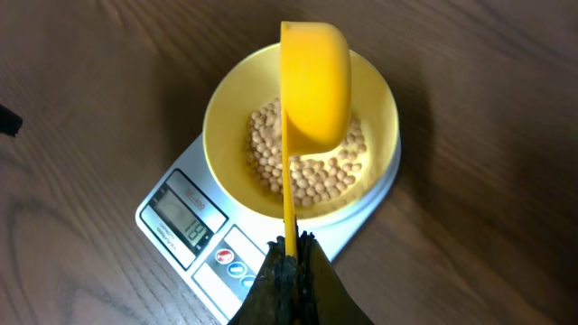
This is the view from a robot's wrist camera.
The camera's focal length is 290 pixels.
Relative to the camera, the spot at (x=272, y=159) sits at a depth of 21 centimeters.
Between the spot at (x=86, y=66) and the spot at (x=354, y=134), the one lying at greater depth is the spot at (x=86, y=66).
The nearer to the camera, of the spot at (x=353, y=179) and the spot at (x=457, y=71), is the spot at (x=353, y=179).
